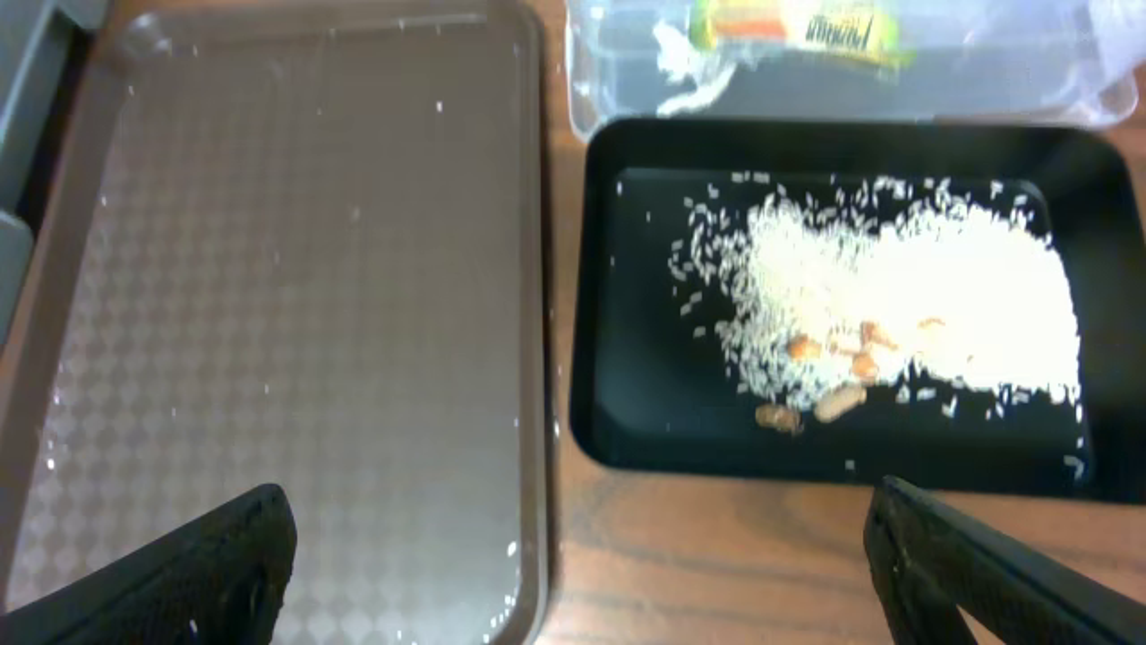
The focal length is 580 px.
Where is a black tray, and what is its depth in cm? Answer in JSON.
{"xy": [658, 409], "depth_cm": 30.6}
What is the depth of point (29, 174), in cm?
36.5
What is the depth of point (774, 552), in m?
0.285
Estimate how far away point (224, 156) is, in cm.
36.8
